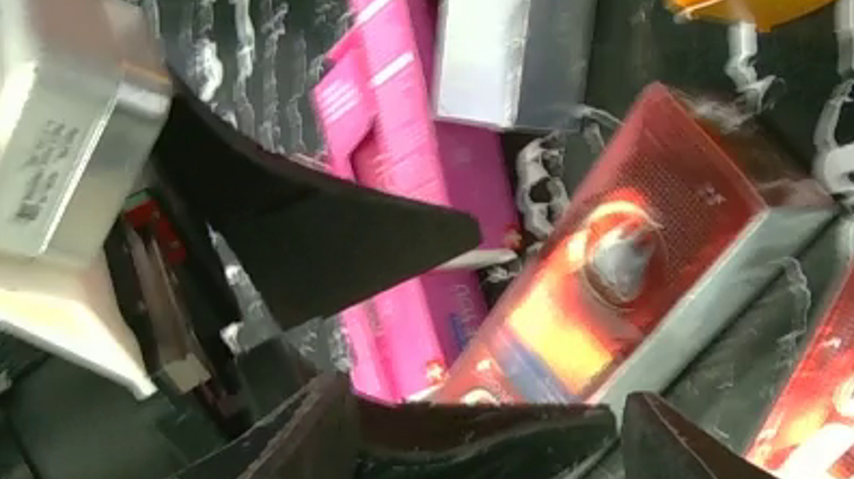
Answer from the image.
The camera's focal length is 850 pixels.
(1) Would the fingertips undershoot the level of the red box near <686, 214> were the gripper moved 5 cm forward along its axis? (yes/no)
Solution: Yes
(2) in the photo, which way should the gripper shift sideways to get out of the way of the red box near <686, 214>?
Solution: Left
